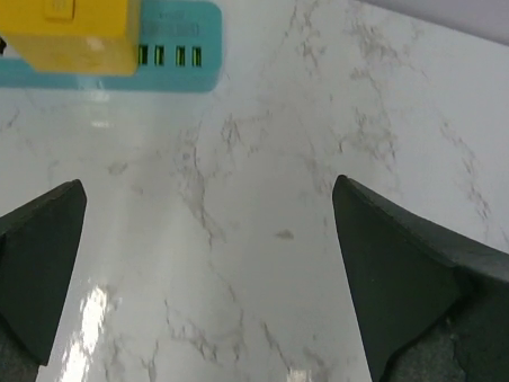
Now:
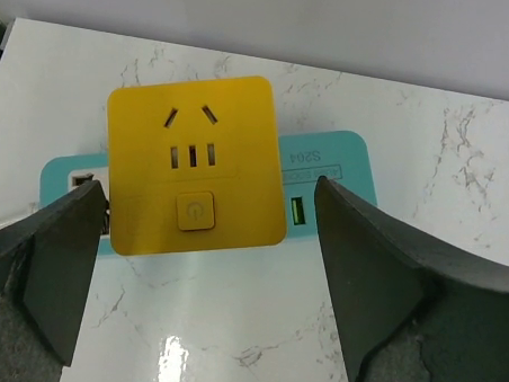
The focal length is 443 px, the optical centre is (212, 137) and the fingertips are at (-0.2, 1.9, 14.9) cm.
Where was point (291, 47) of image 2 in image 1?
out of view
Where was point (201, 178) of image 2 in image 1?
out of view
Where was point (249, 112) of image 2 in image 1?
out of view
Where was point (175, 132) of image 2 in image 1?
out of view
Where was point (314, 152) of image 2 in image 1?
[179, 13]
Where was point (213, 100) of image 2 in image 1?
out of view
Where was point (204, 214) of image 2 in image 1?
[65, 7]
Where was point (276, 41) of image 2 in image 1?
out of view
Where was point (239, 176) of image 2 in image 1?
out of view
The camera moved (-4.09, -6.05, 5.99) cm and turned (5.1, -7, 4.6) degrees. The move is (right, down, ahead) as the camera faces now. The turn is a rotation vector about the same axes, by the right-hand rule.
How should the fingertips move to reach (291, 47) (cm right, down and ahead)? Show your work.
Match in image 1: out of view, so can't triangulate
Estimated depth: about 24.9 cm
Right of the camera = (x - centre x) * depth / focal length = (291 - 212) * 24.9 / 443 = 4.4 cm
Down from the camera = (y - centre y) * depth / focal length = (47 - 137) * 24.9 / 443 = -5.1 cm
From the fingertips = (right, down, depth) - fingertips = (4.4, -5.1, 24.9) - (-0.2, 1.9, 14.9) = (4.6, -7.0, 10.0) cm
Between the fingers? no
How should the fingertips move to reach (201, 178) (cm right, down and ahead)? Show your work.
Match in image 1: out of view, so can't triangulate
Estimated depth: about 15.0 cm
Right of the camera = (x - centre x) * depth / focal length = (201 - 212) * 15.0 / 443 = -0.4 cm
Down from the camera = (y - centre y) * depth / focal length = (178 - 137) * 15.0 / 443 = 1.4 cm
From the fingertips = (right, down, depth) - fingertips = (-0.4, 1.4, 15.0) - (-0.2, 1.9, 14.9) = (-0.2, -0.5, 0.1) cm
Between the fingers? yes
